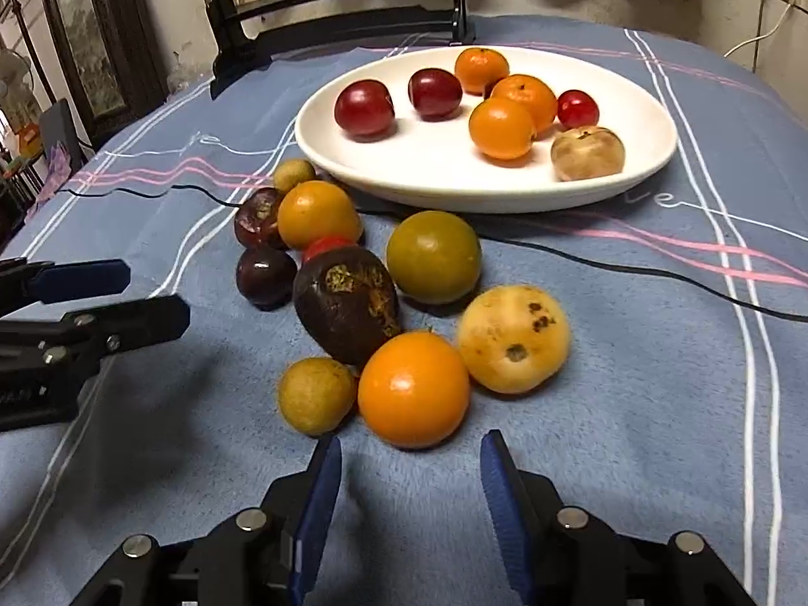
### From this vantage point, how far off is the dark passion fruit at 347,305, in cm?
~13.3 cm

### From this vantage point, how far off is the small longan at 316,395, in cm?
~13.2 cm

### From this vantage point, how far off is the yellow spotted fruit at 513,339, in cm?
~12.2 cm

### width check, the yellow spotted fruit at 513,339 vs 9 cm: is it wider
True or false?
False

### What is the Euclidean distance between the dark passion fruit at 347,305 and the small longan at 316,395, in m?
~0.032 m

